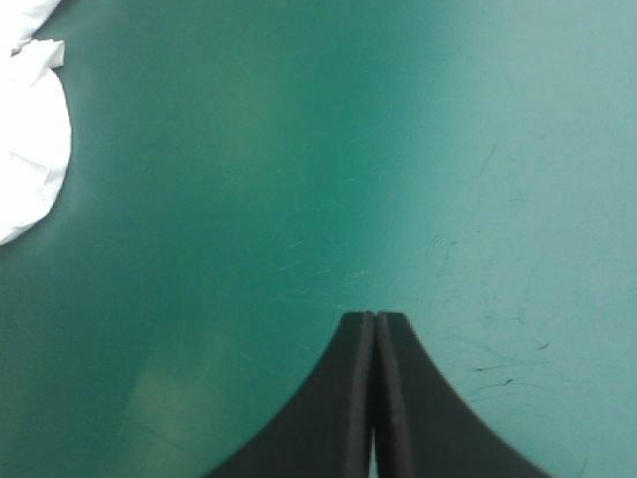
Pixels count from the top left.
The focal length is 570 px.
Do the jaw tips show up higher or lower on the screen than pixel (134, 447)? The jaw tips are higher in the image.
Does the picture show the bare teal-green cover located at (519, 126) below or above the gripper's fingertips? The bare teal-green cover located at (519, 126) appears above the gripper's fingertips in the picture.
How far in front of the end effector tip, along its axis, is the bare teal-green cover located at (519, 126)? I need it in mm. About 330 mm.
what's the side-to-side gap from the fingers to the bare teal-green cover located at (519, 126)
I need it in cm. About 11.5 cm to the right.
